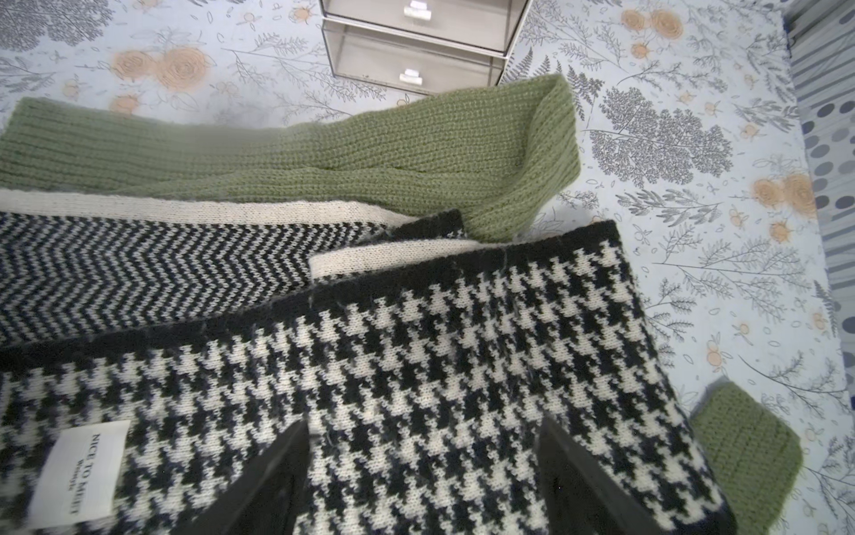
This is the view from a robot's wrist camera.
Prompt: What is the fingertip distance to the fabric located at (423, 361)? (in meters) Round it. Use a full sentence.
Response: The separation between the fingertips and the fabric located at (423, 361) measures 0.10 meters.

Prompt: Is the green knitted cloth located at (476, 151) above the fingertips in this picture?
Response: Yes.

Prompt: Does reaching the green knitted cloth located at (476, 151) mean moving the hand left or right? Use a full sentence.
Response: For alignment with the green knitted cloth located at (476, 151), the direction of travel is right.

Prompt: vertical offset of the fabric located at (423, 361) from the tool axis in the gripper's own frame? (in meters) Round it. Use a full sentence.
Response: The gripper's vertical error to the fabric located at (423, 361), expressed in its own frame, is 0.05 meters down.

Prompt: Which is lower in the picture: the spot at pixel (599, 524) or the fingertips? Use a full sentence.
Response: The spot at pixel (599, 524) is lower in the picture.

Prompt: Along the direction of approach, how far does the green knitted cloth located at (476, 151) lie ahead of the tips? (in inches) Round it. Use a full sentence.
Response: Counting only the direction the gripper points, the green knitted cloth located at (476, 151) is ahead of the jaw tips by 9 inches.

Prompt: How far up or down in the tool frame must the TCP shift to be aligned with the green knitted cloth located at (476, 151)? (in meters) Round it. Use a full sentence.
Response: For the arm to point straight at the green knitted cloth located at (476, 151), its up/down shift in the gripper's frame is 0.05 meters up.

